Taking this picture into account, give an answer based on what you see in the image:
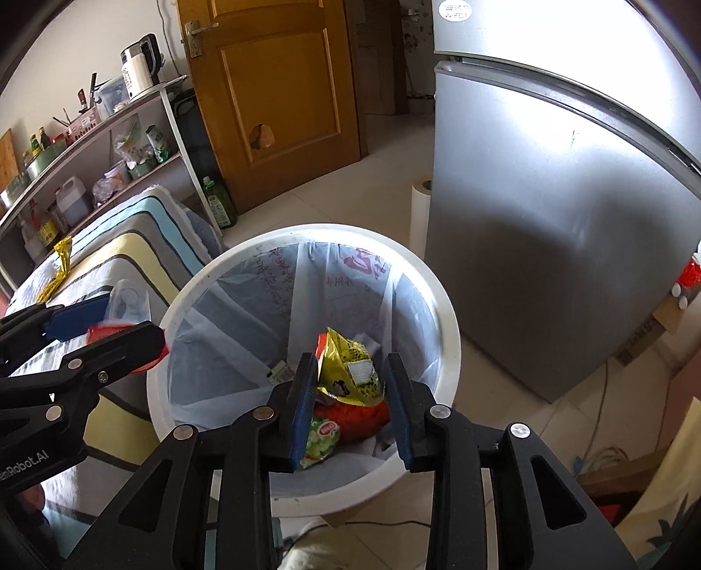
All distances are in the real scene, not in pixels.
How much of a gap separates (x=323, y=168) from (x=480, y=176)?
111.4cm

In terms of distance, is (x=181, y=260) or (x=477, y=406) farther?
(x=477, y=406)

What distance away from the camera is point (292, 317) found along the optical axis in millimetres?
307

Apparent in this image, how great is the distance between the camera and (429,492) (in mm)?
408

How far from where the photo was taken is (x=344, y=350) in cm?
11.0

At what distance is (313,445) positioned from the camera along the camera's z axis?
0.738 feet

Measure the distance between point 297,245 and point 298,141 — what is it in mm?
1132

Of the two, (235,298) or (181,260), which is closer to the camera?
(235,298)

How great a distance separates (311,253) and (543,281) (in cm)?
37.3

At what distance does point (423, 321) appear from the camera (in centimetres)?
20.2

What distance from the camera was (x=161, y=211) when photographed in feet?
1.053

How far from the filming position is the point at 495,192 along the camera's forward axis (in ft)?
1.186

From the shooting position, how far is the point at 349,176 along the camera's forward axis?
4.312 feet

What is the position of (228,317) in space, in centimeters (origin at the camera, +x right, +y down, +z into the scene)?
(-12.6, 2.4, 26.3)

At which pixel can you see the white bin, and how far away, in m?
[302, 236], 0.254 m

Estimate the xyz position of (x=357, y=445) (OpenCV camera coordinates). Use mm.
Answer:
(8, 147, 235)

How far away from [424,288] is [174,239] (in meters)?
0.368

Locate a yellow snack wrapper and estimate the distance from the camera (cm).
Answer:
(351, 373), 10.3 cm

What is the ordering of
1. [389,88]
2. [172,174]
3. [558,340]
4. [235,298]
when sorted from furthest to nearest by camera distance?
[389,88]
[172,174]
[558,340]
[235,298]
